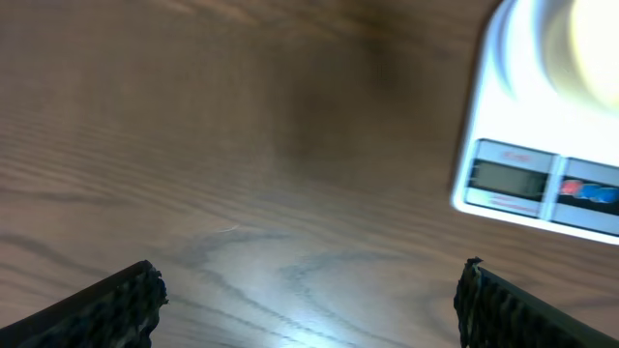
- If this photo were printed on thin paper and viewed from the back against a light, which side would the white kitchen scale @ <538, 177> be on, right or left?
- Left
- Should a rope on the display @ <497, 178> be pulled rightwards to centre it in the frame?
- No
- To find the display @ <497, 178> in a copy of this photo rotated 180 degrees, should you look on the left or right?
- Left
